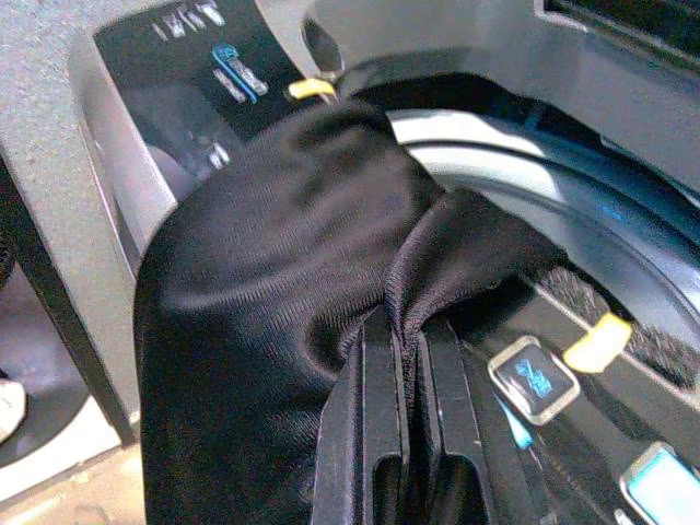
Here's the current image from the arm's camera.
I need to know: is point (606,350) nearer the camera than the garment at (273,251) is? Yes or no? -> yes
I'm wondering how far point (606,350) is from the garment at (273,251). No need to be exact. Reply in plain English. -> The distance is about 9 centimeters.
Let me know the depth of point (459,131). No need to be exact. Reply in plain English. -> 43 centimeters.
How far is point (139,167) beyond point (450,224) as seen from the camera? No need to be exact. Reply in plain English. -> by 7 centimeters
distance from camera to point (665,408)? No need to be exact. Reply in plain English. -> Roughly 10 centimeters from the viewpoint.
